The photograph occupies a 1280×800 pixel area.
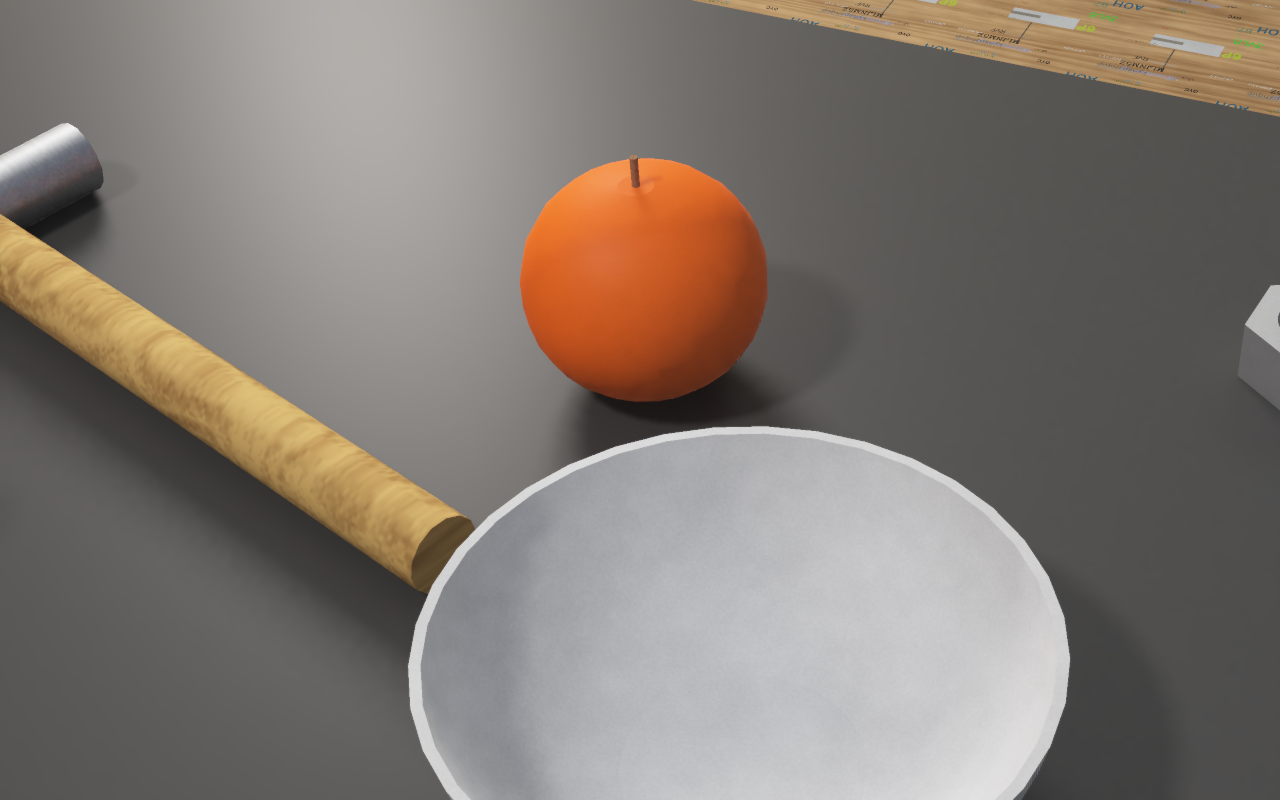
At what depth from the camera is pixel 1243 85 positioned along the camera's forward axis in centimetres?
241.6

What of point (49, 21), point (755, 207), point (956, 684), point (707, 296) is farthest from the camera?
point (49, 21)

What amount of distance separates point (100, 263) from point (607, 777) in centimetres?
30.7

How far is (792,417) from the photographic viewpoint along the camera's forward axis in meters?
0.654

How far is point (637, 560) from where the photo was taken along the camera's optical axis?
22.77 inches

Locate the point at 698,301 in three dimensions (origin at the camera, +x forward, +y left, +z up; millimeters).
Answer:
(621, -17, 29)

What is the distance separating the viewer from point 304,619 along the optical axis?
0.602 m

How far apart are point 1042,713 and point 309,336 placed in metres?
0.303

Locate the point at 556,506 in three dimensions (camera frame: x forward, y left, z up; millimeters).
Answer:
(566, 22, -29)

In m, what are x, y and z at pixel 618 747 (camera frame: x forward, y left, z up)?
(0.552, 0.006, -0.091)

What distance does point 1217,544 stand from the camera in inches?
23.57

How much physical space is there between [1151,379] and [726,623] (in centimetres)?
17.0

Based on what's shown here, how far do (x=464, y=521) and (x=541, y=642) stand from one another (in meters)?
0.054

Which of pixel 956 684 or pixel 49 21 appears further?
pixel 49 21

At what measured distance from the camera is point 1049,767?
54.2 cm

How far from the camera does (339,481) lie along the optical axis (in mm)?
610

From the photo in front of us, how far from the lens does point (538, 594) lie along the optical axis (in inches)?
22.23

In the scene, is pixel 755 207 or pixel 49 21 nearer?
pixel 755 207

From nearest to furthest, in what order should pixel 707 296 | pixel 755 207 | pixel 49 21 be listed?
pixel 707 296 → pixel 755 207 → pixel 49 21

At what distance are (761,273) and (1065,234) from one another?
13.3 cm

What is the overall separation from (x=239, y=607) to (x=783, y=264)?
0.731 feet

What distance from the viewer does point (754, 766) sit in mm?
544

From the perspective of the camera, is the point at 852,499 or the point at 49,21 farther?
the point at 49,21
